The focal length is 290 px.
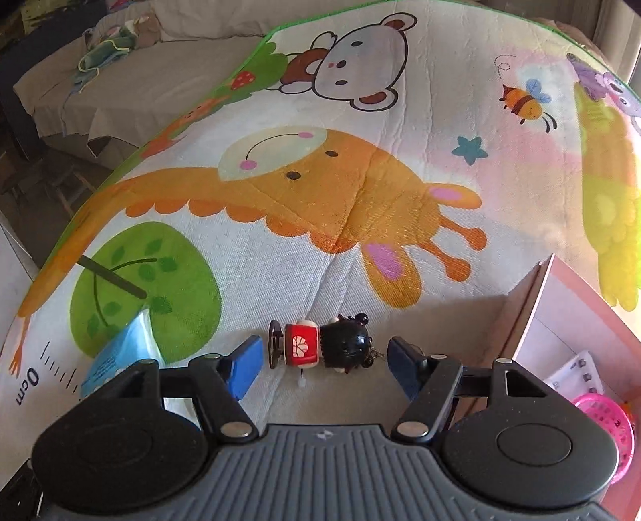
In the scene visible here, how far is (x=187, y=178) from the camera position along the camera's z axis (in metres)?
0.285

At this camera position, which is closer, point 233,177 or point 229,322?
point 229,322

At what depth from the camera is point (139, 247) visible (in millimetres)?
238

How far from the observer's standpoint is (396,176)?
1.005ft

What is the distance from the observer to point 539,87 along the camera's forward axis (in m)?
0.252

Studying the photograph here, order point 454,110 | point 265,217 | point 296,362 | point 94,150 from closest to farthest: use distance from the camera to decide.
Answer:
point 296,362, point 265,217, point 454,110, point 94,150

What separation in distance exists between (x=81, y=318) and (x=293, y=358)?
0.650 ft

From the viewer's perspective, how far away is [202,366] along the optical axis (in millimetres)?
82

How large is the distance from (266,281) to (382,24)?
479mm

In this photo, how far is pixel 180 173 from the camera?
29.2 centimetres

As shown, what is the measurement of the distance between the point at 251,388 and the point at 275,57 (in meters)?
0.612

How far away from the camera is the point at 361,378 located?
19.0 centimetres

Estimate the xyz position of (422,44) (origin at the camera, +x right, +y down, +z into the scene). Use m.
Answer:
(0.150, -0.341, 0.340)

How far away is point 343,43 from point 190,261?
47.4 centimetres

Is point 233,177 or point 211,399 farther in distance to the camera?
point 233,177

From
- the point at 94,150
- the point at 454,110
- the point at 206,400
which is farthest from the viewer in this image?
the point at 94,150

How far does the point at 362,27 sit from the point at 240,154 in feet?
1.184

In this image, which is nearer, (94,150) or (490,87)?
(490,87)

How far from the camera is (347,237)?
0.822ft

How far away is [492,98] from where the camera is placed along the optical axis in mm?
293

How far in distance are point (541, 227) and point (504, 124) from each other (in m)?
0.136

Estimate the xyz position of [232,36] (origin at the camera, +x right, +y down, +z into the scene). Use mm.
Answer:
(-375, -953, 904)

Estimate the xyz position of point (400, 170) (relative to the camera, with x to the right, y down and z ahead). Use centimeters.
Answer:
(8.5, -11.1, 31.5)
